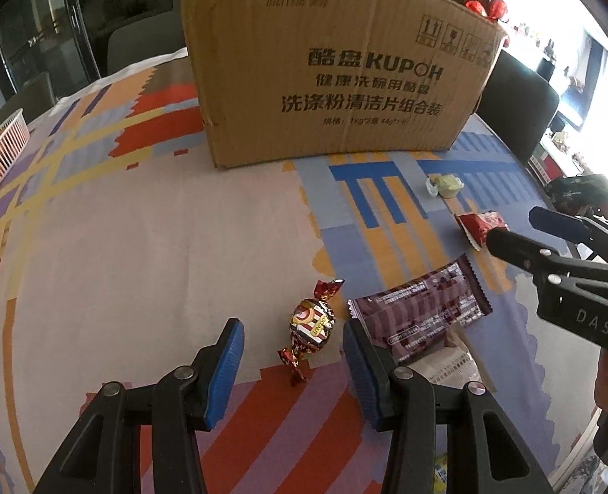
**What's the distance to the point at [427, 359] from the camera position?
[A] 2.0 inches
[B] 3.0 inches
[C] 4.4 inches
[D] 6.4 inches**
[C] 4.4 inches

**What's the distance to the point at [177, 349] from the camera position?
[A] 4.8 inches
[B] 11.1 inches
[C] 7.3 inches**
[A] 4.8 inches

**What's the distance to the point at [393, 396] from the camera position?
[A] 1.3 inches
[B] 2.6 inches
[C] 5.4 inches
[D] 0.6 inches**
[B] 2.6 inches

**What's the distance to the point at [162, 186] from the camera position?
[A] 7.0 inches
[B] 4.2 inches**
[A] 7.0 inches

